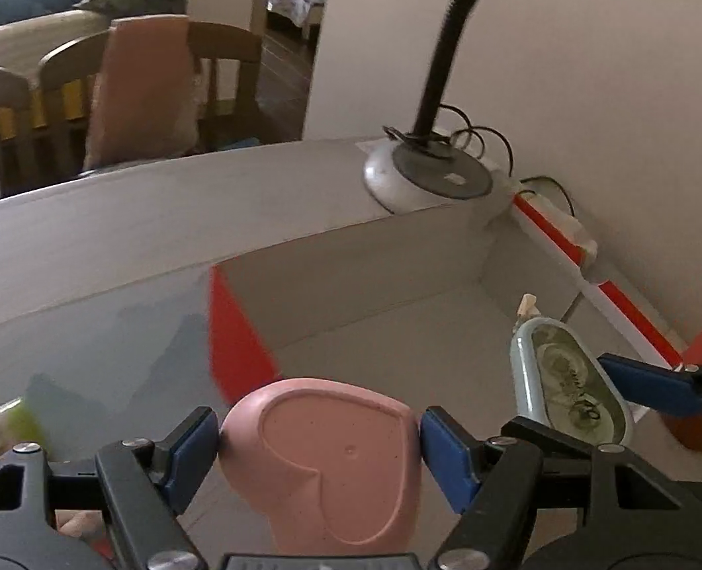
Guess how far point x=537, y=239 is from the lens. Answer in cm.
about 39.8 cm

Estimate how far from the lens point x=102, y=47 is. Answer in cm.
about 75.3 cm

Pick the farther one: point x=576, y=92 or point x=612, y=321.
point x=576, y=92

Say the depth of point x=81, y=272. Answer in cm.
about 38.8 cm

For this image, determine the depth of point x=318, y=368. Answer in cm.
about 36.8 cm

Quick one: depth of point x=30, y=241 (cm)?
about 39.8 cm

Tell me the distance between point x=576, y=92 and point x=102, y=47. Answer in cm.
about 79.5 cm

